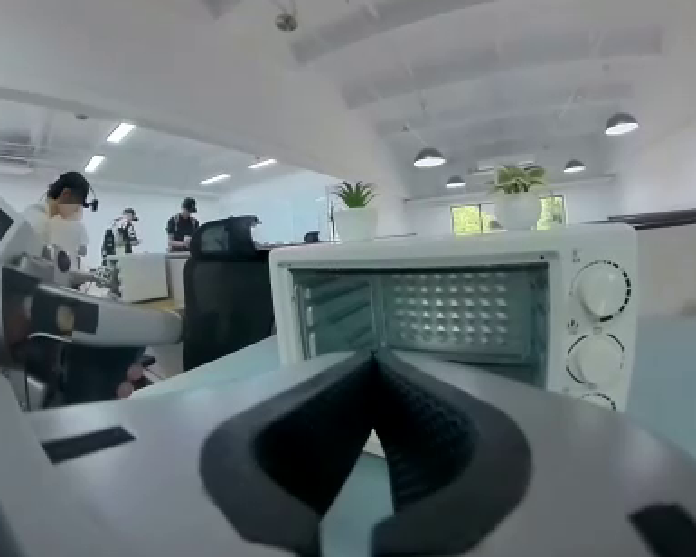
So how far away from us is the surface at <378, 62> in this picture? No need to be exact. roughly 3.0 meters
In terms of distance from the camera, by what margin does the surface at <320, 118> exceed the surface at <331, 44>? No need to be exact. roughly 1.1 meters
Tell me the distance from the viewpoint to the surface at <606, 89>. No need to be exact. roughly 2.5 meters
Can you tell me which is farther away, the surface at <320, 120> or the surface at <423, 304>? the surface at <320, 120>
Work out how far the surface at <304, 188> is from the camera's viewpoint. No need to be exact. roughly 5.0 meters
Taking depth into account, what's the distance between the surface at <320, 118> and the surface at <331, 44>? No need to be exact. roughly 1.2 meters
